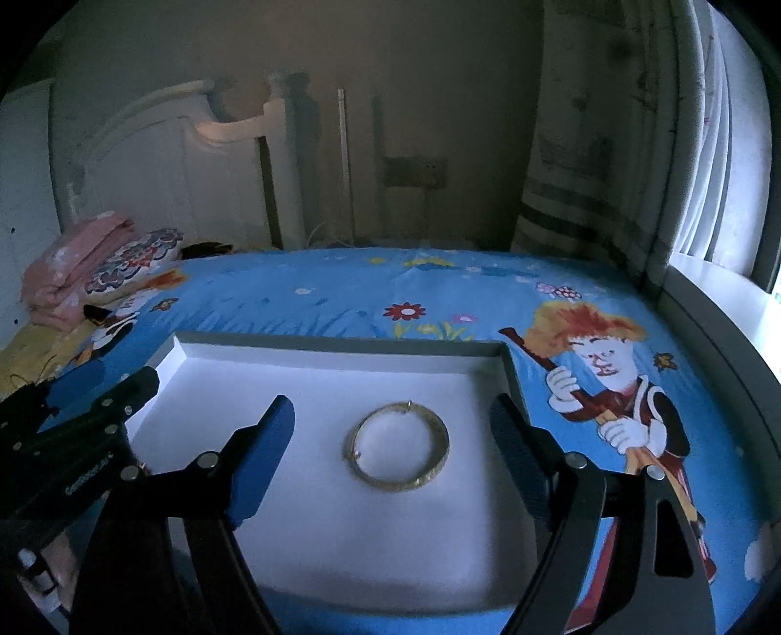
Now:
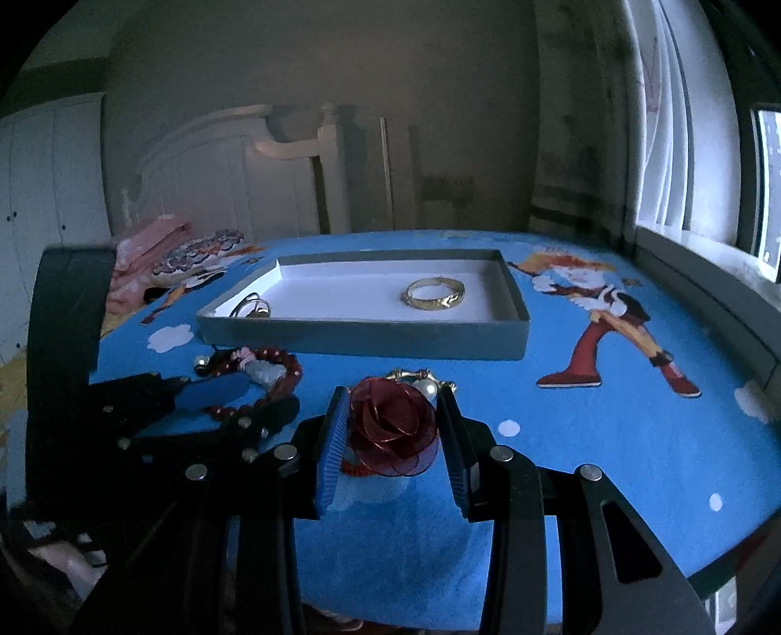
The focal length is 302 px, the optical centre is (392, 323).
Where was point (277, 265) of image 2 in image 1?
[176, 343]
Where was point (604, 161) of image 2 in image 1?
[622, 162]
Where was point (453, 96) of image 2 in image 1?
[429, 63]
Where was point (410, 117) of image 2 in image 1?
[375, 87]
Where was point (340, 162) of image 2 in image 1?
[289, 142]
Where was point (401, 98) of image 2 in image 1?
[365, 65]
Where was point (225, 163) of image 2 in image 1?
[163, 150]
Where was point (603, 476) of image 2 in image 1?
on the gripper
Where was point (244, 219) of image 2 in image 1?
[185, 212]
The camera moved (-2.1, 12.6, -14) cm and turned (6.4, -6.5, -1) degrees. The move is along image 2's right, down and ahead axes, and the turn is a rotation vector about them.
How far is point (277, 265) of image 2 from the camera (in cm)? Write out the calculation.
In image 1: (176, 343)
Lens distortion: too large to triangulate
Depth by eye ≈ 39.6 cm
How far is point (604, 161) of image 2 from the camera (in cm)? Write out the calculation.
In image 1: (622, 162)
Lens distortion: too large to triangulate
Depth by eye ≈ 49.2 cm
